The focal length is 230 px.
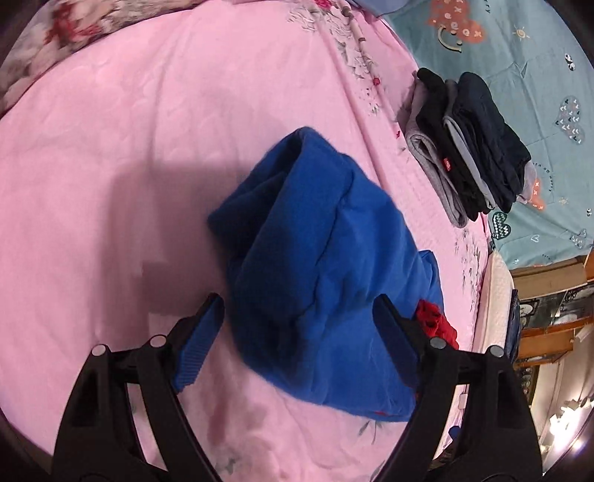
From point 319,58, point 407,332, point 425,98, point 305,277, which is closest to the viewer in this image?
point 407,332

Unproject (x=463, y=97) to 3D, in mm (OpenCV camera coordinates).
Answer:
(228, -189, 204)

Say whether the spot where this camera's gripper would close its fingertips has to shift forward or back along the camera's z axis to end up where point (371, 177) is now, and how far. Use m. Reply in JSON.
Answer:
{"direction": "forward", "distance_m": 0.093}

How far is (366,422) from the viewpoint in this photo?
15.1 cm

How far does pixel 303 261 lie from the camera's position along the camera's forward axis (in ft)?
0.325

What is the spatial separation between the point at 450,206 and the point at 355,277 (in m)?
0.364

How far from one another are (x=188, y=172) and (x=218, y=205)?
0.026 meters

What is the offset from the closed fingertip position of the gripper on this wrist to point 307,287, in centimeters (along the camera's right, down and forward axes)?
(0.5, -1.2, -3.2)

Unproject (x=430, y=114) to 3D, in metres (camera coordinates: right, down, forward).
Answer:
(0.177, -0.162, 0.234)

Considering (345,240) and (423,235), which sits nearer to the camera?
(345,240)

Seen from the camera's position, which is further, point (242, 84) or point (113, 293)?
point (242, 84)

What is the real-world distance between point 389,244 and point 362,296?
3.5 cm

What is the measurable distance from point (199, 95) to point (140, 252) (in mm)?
108

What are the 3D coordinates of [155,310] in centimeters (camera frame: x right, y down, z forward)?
(-6.8, 3.6, 9.1)

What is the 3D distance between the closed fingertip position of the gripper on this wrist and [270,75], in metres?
0.180

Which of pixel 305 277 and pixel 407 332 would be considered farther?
pixel 305 277

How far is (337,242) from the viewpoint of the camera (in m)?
0.106

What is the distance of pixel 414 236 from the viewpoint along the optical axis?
268 mm

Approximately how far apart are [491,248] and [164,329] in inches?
37.38

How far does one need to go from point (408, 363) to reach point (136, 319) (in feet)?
0.386

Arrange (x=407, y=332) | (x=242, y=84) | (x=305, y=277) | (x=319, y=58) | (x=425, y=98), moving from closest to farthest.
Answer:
(x=407, y=332) → (x=305, y=277) → (x=242, y=84) → (x=319, y=58) → (x=425, y=98)

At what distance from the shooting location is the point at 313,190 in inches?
4.18

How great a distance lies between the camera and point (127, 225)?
89 mm

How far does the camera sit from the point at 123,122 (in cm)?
8.9

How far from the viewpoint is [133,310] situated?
84 mm

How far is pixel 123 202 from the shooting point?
8.8cm

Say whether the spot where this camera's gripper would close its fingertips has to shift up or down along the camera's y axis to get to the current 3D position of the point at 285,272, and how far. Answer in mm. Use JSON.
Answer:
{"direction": "up", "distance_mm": 19}
